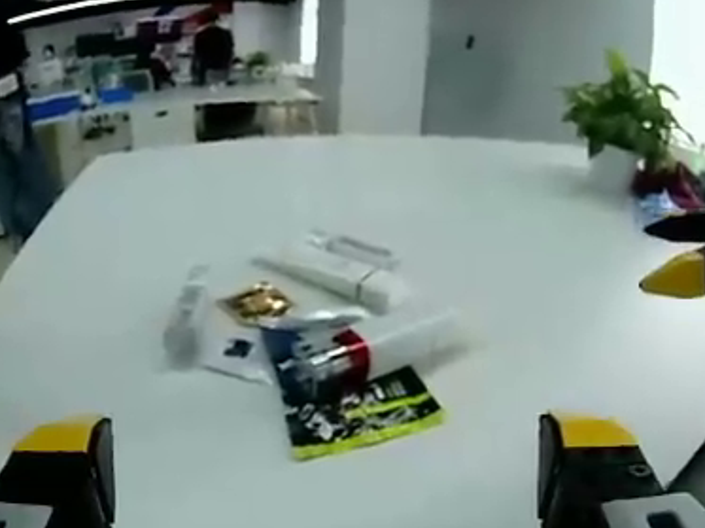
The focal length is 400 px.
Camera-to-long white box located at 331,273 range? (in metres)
0.428 metres
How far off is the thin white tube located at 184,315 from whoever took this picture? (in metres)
0.331 metres
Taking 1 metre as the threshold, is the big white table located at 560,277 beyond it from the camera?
nope
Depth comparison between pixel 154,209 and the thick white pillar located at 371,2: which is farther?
the thick white pillar located at 371,2
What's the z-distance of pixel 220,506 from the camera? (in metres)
0.207 metres
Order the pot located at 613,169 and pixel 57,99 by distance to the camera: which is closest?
the pot located at 613,169
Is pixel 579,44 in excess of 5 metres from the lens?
nope
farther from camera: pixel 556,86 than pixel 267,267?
yep
